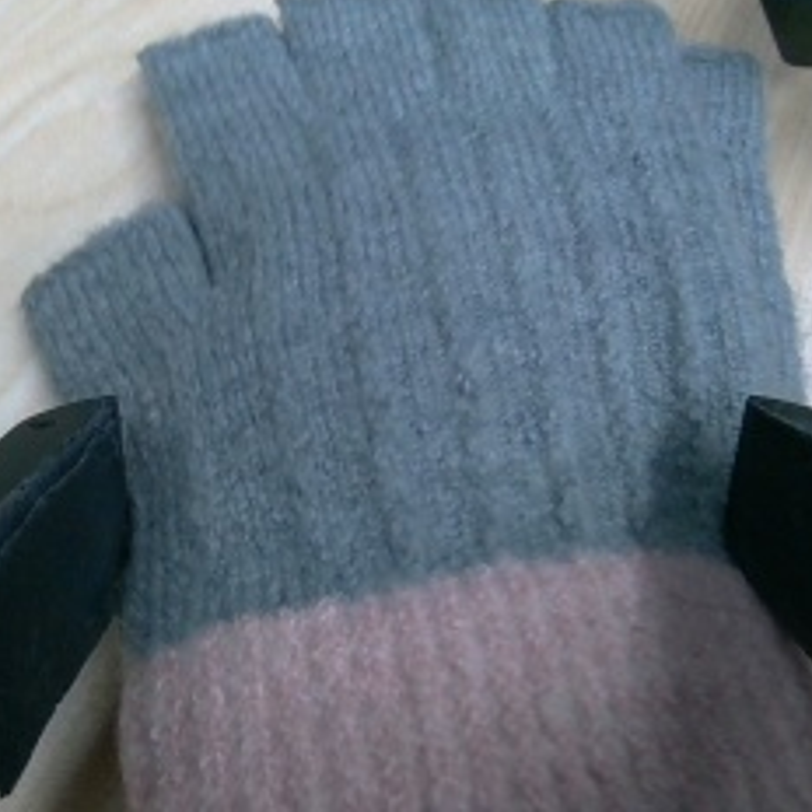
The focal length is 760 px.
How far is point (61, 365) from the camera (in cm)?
10.2
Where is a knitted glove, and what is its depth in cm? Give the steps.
Location: (435, 348)
Opposite edges: (135, 499), (796, 358)
Apparent size = √((796 − 135)² + (499 − 358)²) = 676 px
Physical size ≈ 9.4 cm
Depth = focal length × physical size / apparent size = 760 × 9.4 / 676 = 10.6 cm
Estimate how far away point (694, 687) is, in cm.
8.5
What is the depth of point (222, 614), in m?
0.087
